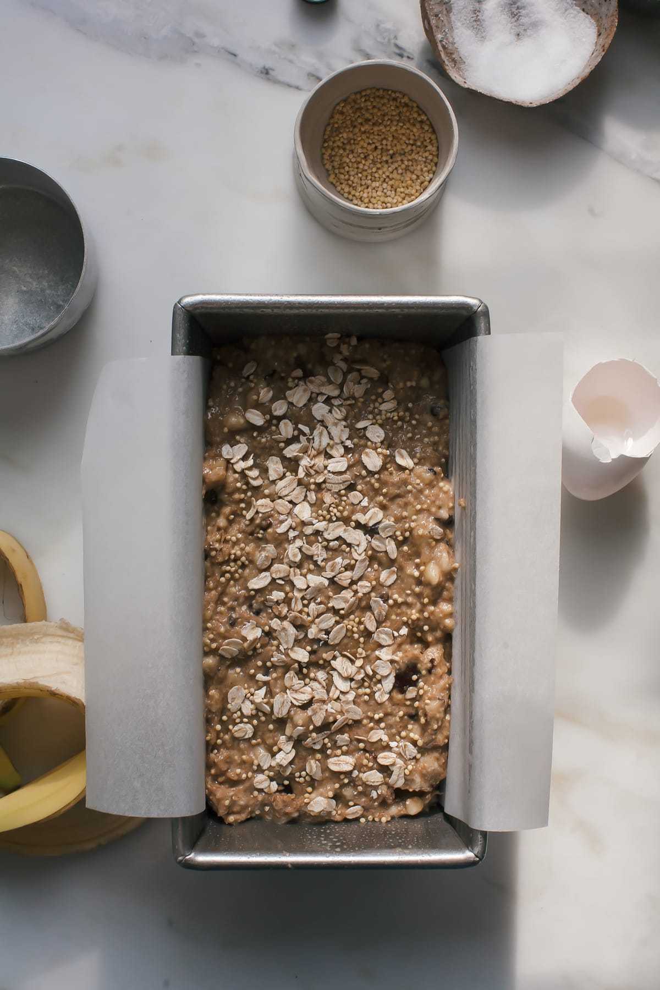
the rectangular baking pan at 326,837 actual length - 9 inches
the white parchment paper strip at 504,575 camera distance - 16 inches
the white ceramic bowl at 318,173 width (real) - 3 inches
